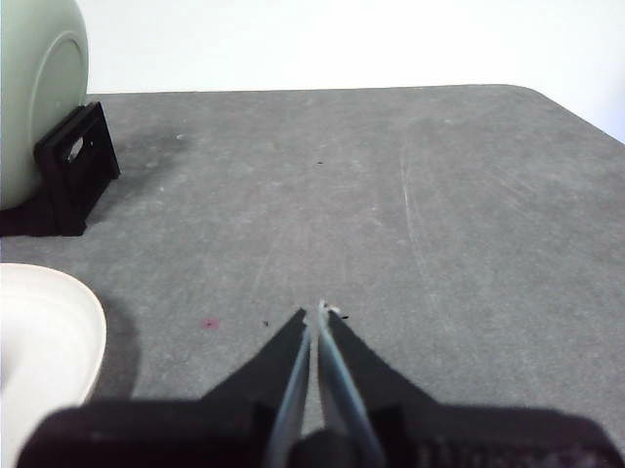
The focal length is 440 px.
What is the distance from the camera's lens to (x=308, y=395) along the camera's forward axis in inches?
9.55

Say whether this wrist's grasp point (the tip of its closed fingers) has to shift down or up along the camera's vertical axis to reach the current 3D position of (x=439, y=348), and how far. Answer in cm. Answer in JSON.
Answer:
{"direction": "down", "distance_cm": 4.5}

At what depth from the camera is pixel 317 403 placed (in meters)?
0.239

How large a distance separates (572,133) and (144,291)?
21.15 inches

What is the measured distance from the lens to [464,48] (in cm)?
70.0

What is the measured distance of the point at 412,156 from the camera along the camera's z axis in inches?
19.85

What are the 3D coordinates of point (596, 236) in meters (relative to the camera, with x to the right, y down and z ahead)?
(0.230, 0.003, 0.369)

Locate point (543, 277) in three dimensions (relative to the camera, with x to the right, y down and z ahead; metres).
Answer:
(0.164, 0.033, 0.325)

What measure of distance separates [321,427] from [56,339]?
17.2cm

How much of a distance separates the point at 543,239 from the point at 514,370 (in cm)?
15.1

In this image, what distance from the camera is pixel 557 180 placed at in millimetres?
453

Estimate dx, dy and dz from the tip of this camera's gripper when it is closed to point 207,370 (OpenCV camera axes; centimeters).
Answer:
(-6.6, 5.5, 12.4)

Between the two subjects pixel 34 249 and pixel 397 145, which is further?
pixel 397 145

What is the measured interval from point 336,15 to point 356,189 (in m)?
0.363

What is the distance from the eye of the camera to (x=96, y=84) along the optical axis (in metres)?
0.698

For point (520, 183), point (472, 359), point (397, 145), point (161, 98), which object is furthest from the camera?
point (161, 98)

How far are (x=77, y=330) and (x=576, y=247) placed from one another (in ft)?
1.204

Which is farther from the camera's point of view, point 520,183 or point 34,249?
point 520,183

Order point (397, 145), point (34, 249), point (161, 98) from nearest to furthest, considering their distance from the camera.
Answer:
point (34, 249)
point (397, 145)
point (161, 98)

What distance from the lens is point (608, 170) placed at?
0.472 meters

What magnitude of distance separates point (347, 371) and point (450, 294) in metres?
0.238

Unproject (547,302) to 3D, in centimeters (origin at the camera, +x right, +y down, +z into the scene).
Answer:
(15.5, 4.8, 30.3)

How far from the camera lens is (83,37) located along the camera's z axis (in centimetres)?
38.4

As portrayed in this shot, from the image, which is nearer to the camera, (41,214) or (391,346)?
(391,346)

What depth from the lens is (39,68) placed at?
1.033ft

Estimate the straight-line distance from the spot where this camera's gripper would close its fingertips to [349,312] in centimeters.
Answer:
16.6

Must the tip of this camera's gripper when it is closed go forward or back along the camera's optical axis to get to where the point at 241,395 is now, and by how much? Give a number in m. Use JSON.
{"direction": "back", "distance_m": 0.054}
